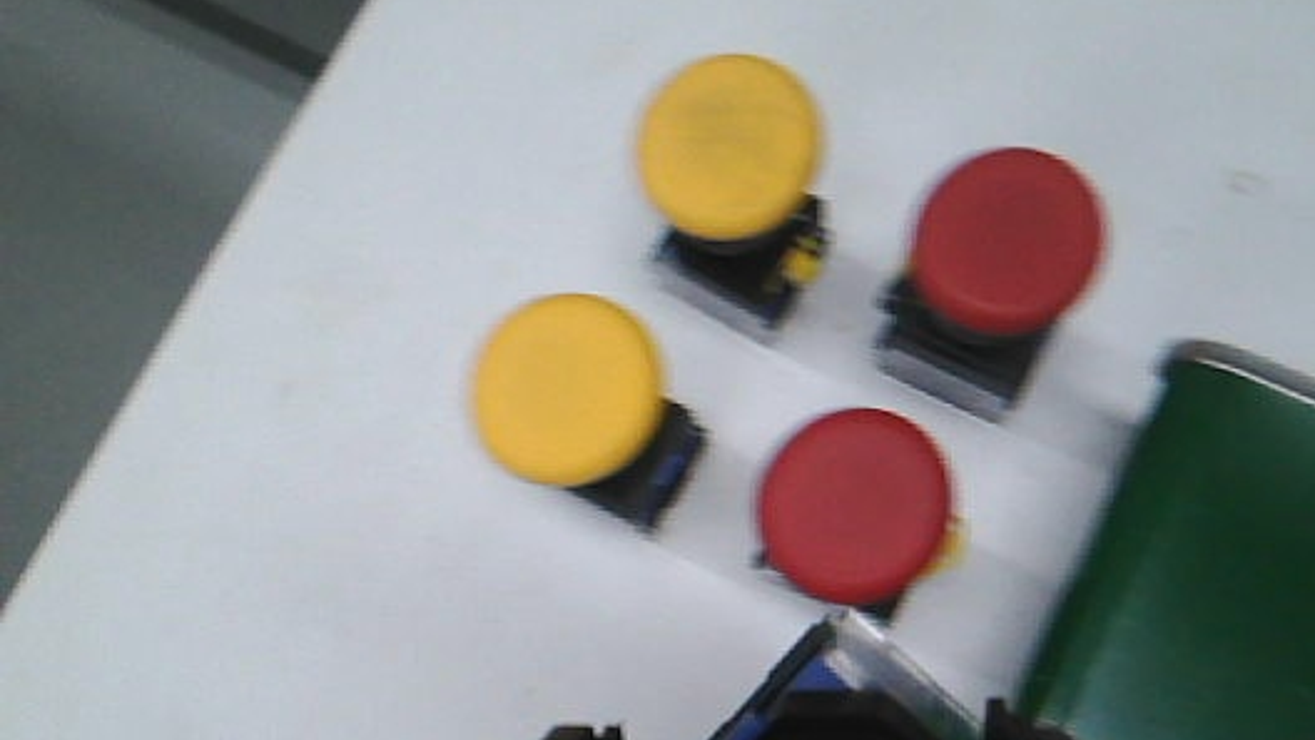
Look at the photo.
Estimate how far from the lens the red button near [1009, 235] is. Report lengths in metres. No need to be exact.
0.24m
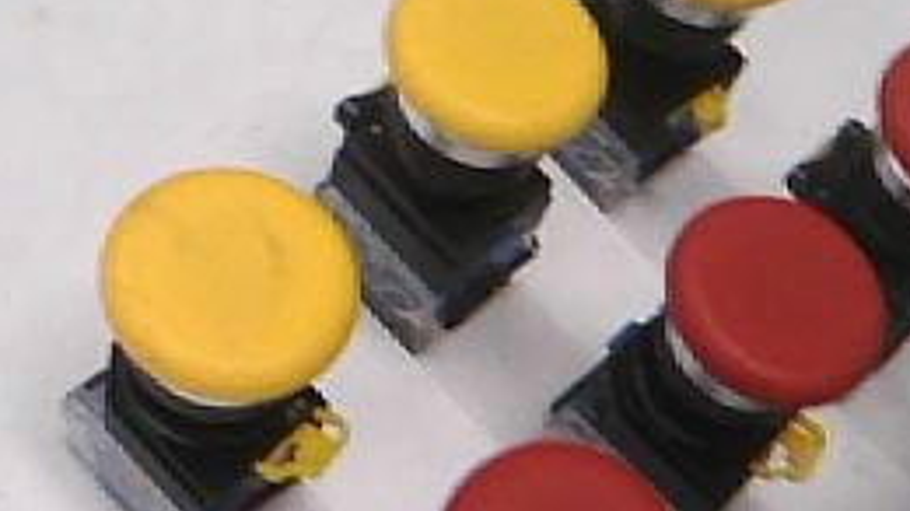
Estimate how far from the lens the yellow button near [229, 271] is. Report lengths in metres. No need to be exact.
0.25m
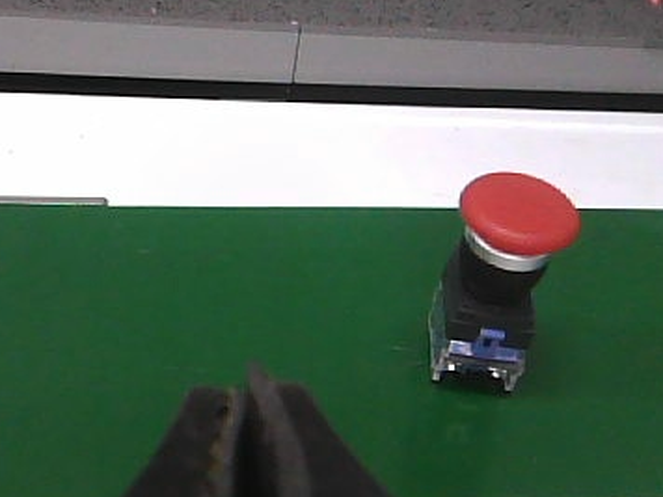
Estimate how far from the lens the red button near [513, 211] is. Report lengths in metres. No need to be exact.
0.29m
